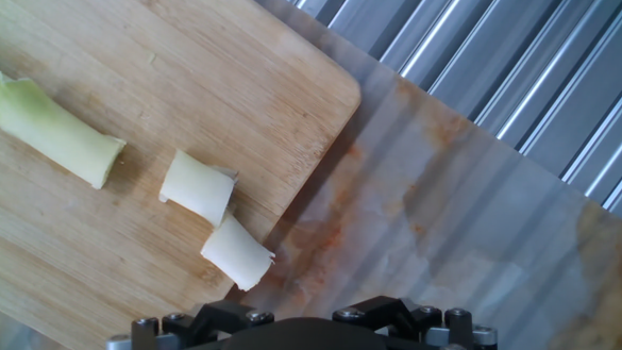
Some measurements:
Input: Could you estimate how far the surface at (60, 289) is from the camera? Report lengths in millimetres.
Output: It's roughly 291 millimetres from the lens.
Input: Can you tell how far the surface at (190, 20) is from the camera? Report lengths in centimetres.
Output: 27.5 centimetres or so.
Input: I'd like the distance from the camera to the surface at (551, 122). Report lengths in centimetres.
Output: 33.3 centimetres, roughly.
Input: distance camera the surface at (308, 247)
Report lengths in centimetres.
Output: About 32.4 centimetres.
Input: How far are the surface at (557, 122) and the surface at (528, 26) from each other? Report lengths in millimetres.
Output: They're about 69 millimetres apart.
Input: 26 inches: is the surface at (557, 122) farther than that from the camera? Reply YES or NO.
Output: NO
